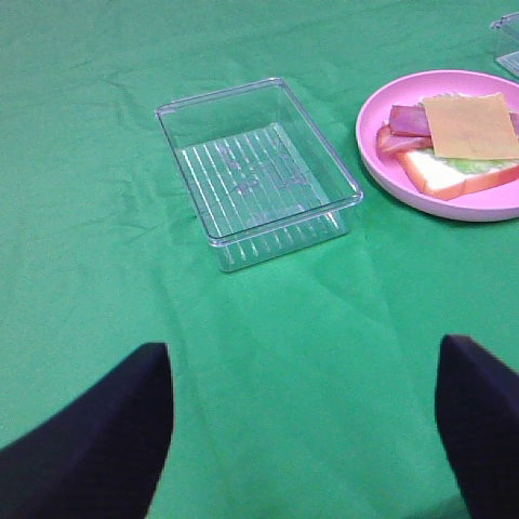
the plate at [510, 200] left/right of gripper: right
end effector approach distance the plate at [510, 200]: 15in
